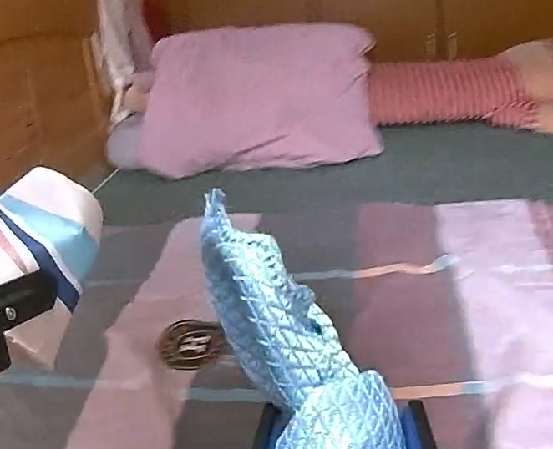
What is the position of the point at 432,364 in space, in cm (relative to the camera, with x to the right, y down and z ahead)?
(14.7, 13.2, 46.0)

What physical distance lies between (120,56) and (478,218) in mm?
973

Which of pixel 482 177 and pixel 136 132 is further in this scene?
pixel 136 132

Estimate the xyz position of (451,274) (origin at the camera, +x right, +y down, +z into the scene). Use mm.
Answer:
(209, 59, 590)

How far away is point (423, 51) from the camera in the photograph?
1.441m

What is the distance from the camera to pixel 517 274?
568 millimetres

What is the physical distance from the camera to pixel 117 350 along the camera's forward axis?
550 mm

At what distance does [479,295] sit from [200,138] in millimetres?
669

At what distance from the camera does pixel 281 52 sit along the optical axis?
3.723 ft

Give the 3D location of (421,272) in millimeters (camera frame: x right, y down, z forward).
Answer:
(175, 57, 605)

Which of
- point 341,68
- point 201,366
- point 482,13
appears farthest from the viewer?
point 482,13

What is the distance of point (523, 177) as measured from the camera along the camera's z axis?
0.840 meters

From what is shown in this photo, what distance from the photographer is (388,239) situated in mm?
689

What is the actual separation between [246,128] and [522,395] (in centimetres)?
77.0

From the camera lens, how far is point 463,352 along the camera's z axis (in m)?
0.468

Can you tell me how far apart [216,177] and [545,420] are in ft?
2.558

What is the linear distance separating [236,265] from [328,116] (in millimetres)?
955

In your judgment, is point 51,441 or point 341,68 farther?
point 341,68

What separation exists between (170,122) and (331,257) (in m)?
0.543

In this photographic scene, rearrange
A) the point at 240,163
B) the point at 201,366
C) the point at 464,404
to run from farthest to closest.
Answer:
the point at 240,163
the point at 201,366
the point at 464,404

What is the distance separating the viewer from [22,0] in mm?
851

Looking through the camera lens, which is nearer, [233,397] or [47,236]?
[47,236]

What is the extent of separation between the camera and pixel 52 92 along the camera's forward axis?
3.229 feet
